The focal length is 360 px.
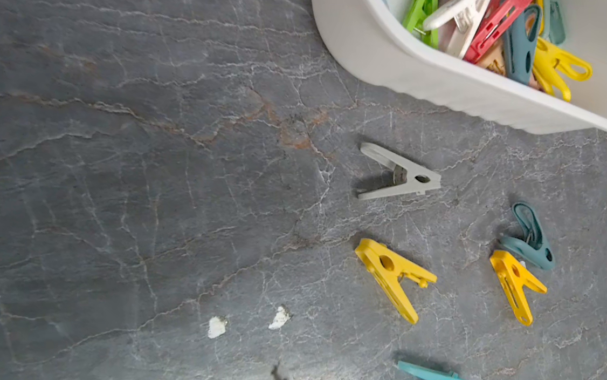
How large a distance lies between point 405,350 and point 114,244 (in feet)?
0.527

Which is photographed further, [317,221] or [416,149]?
[416,149]

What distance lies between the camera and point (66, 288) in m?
0.153

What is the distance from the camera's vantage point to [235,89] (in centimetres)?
18.2

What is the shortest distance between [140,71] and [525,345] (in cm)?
29.2

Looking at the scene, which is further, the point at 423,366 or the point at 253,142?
the point at 423,366

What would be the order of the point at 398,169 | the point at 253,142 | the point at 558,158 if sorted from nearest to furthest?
the point at 253,142 < the point at 398,169 < the point at 558,158

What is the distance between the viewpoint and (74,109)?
0.519 ft

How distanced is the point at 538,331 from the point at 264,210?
0.231 meters

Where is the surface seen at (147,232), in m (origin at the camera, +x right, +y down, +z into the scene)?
(-0.064, 0.017, 0.164)

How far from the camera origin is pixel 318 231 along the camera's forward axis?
192mm

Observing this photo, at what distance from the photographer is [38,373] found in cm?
14.8

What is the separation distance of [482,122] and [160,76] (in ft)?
0.671

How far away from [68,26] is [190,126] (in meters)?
0.056

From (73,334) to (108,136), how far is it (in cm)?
7.4

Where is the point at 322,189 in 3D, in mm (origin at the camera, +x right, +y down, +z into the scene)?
(12, 0, 195)

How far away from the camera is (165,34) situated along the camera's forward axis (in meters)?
0.172

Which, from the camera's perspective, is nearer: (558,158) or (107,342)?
(107,342)

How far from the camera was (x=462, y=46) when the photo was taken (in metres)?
0.216

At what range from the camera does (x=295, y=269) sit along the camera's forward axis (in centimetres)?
18.6

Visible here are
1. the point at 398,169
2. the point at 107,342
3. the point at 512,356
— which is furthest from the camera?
the point at 512,356

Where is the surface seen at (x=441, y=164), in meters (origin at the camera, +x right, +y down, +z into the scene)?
(0.092, -0.015, 0.228)

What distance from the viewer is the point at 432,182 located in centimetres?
20.9
